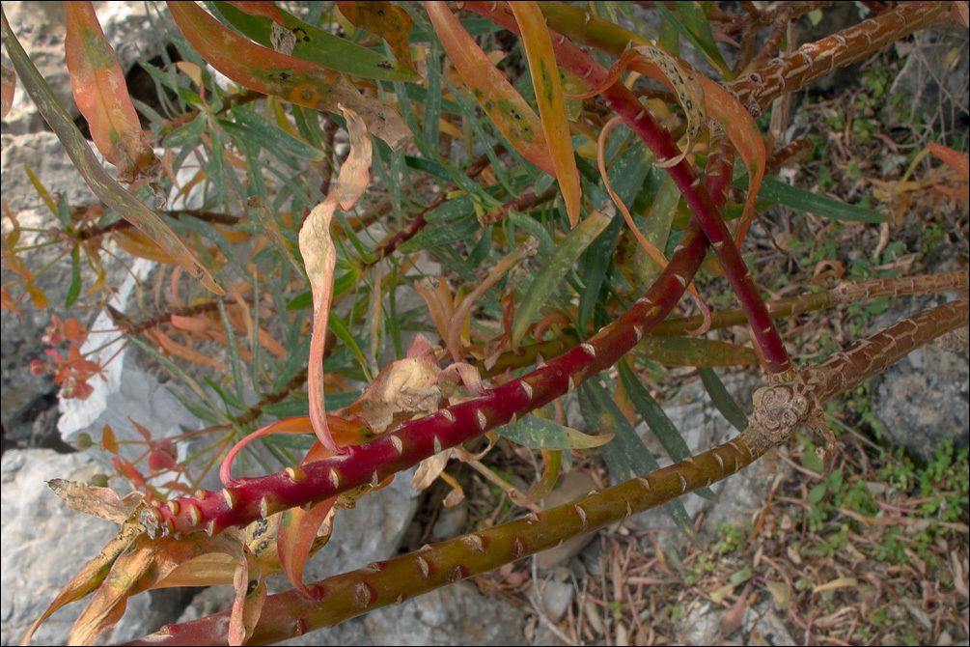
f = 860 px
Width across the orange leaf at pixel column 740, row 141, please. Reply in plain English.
Around 0.3 in across.

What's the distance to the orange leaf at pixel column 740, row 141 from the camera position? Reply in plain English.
Depth: 9.7 in.

